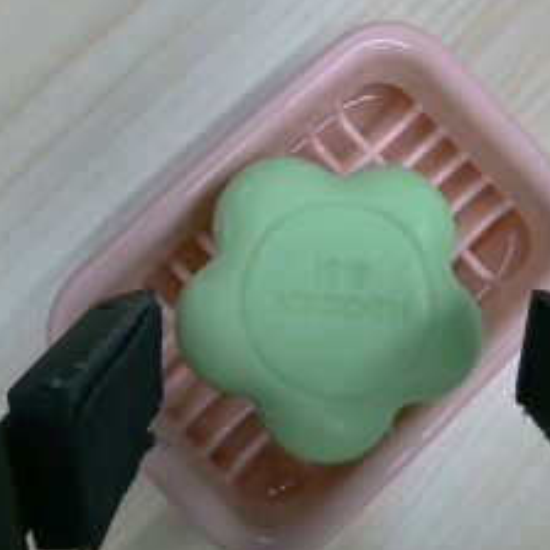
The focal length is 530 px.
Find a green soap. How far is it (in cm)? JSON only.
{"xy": [327, 322], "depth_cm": 10.4}
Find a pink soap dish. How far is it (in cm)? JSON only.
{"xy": [384, 104], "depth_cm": 15.1}
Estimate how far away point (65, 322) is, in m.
0.121
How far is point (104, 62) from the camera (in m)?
0.157
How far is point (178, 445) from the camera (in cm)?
12.6
